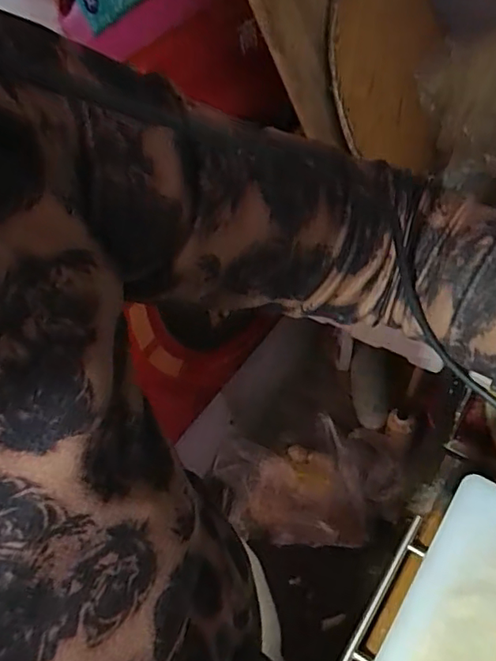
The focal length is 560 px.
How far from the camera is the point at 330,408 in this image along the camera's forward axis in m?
1.538

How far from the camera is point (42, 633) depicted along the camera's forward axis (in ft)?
0.690

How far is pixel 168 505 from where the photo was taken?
0.257m

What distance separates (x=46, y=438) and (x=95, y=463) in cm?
2.2

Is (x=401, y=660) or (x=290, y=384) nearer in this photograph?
(x=401, y=660)

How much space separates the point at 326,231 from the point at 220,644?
9.97 inches

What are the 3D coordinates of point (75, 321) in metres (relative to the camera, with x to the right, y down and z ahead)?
(-0.061, -0.003, 0.211)

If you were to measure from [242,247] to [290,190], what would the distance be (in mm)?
37

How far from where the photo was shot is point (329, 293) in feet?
1.028

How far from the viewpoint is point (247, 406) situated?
1.531m

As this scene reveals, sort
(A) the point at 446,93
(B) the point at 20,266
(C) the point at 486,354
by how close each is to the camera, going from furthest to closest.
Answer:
(A) the point at 446,93 > (C) the point at 486,354 > (B) the point at 20,266

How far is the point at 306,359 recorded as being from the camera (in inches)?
58.87

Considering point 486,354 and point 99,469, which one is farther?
point 486,354

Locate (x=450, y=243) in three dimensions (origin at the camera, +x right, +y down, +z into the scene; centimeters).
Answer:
(11.1, -4.7, 29.2)

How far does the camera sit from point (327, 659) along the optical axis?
1.207m

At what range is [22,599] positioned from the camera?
0.673 ft

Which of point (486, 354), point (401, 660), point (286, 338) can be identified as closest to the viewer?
point (486, 354)

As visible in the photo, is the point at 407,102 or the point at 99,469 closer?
the point at 99,469

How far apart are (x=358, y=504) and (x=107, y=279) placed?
1.197m

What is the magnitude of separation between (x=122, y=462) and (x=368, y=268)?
163 millimetres

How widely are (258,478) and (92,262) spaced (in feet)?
3.934

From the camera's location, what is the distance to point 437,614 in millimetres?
571

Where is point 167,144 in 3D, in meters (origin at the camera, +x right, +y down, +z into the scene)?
(-0.032, -0.078, 0.241)
